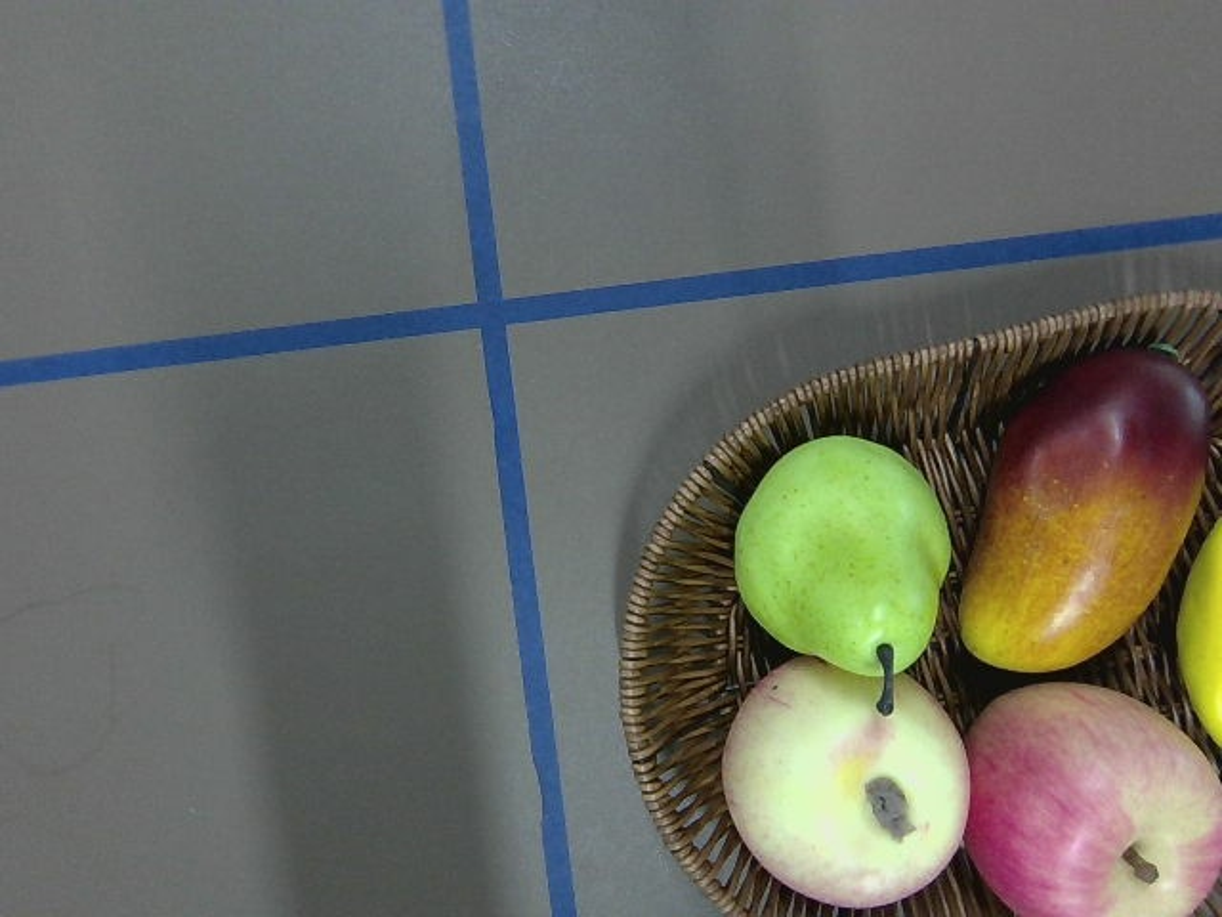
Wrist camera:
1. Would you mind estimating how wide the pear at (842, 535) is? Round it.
0.07 m.
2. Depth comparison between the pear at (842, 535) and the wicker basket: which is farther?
The wicker basket.
